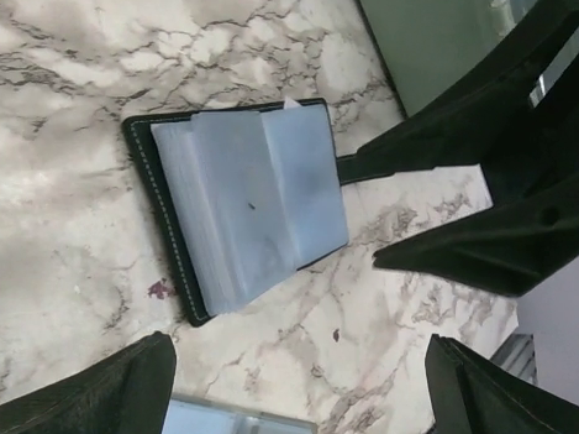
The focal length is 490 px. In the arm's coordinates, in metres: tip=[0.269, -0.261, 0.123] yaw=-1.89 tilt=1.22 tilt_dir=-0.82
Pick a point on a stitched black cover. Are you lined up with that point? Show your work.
Stitched black cover: at (137, 132)
Spot straight below the gripper: (110, 343)
Offset right in the image ~ 0.002 m
Offset up in the image ~ 0.095 m
Image right, in the arm's axes = (cos(yaw), sin(yaw)) = (cos(-1.89), sin(-1.89)) = (-0.314, -0.949)
Image up, in the arm's axes = (-sin(yaw), cos(yaw)) = (0.949, -0.314)
Move = offset right * image right + offset up * image up = 0.002 * (-0.314, -0.949) + 0.095 * (0.949, -0.314) = (0.090, -0.032) m
New position = tip + move = (0.269, -0.261) + (0.090, -0.032) = (0.359, -0.293) m
Length of the move = sqrt(0.090**2 + (-0.032)**2) = 0.096 m
Lined up (within 0.02 m)? 0.096 >= 0.02, so no
